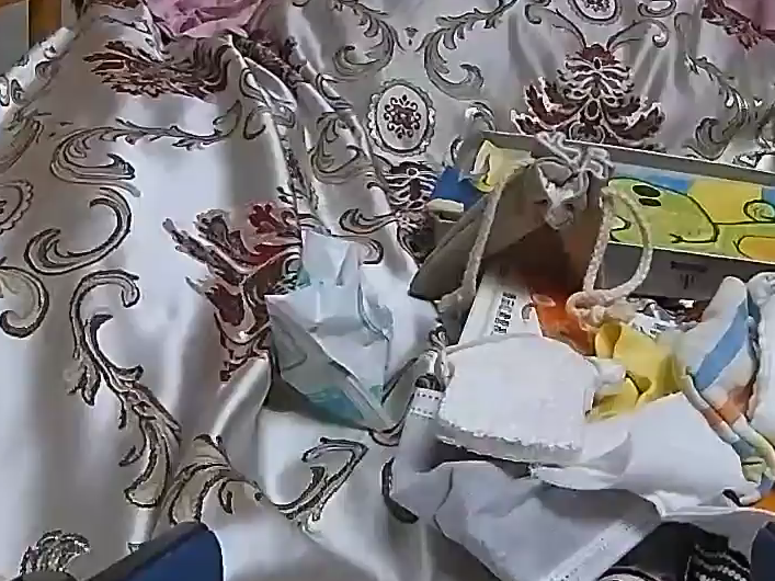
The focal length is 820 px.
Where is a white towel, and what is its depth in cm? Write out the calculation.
Pixel: (521, 403)
Opposite edges: (447, 386), (589, 408)
Span in pixels = sqrt((589 - 447)^2 + (408 - 386)^2) = 144 px
Physical span ≈ 5.3 cm
Depth = focal length * physical span / span in pixels = 820 * 5.3 / 144 = 30.2 cm
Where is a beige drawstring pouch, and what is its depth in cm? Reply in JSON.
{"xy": [533, 225], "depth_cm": 40.2}
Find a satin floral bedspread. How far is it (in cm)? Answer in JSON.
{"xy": [16, 278], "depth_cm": 31.8}
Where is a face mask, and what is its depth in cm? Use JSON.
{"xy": [554, 546], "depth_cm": 25.1}
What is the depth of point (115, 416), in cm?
27.8
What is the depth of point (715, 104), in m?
0.826
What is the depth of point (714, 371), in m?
0.351
